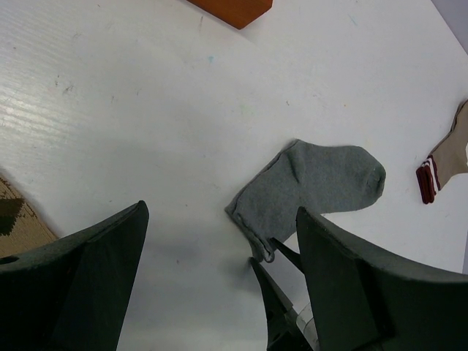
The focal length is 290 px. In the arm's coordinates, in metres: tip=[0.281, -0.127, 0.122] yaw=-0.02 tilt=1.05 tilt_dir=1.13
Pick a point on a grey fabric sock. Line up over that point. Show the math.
Grey fabric sock: pixel (324, 179)
Spot straight below the gripper: (148, 200)
Gap right in the picture ≈ 0.223 m
Gap up in the picture ≈ 0.022 m
Picture right, in the arm's axes = (cos(yaw), sin(yaw)) = (cos(-0.02), sin(-0.02)) = (1.000, -0.020)
Picture up, in the arm's axes = (-sin(yaw), cos(yaw)) = (0.020, 1.000)
Move = gap right × picture right + gap up × picture up = 0.223 × (1.000, -0.020) + 0.022 × (0.020, 1.000) = (0.223, 0.018) m
New position = tip + move = (0.281, -0.127) + (0.223, 0.018) = (0.504, -0.109) m
Length of the move = √(0.223² + 0.018²) = 0.224 m
Already lined up (within 0.02 m)? 0.224 ≥ 0.02, so no
